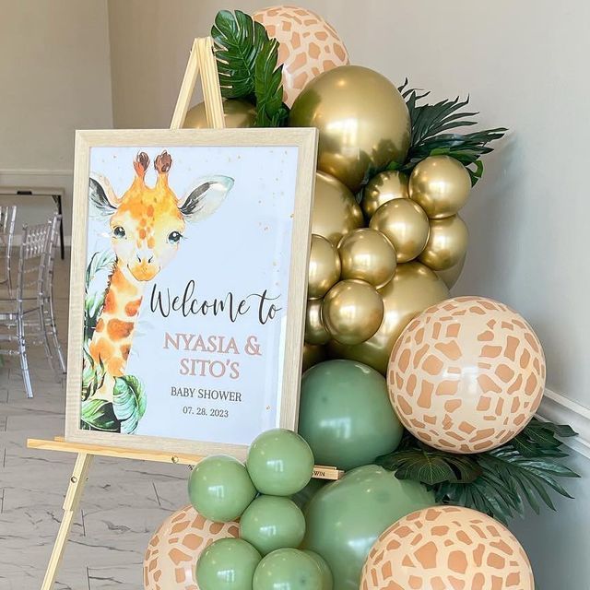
For the large green balloon seen at <347, 414>, the width is 0.2 m.
The camera's distance to the large gold balloon seen at <354, 122> comes out to 2.6 m.
Measured from the camera, the large green balloon seen at <347, 414> is 2.4 m away.
For the wooden picture frame, the width is 0.5 m.
The breadth of the beige spotted balloon seen at <466, 374> is about 0.3 m.
The physical width of the welcome sign comes out to 0.5 m.
